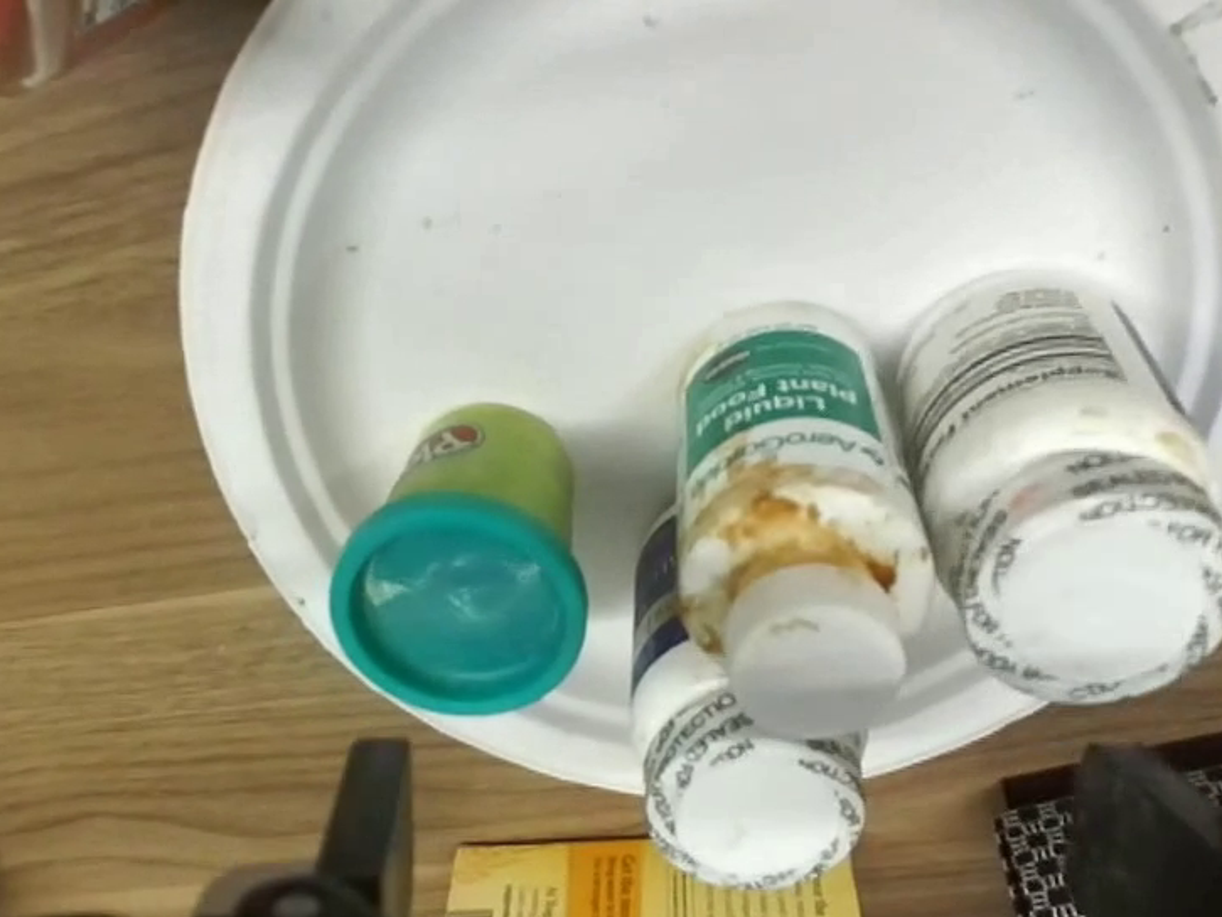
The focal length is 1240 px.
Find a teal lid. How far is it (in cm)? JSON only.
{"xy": [462, 604], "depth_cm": 24.4}
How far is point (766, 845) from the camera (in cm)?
22.6
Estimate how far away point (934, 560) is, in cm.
21.1
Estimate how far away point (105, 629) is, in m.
0.326
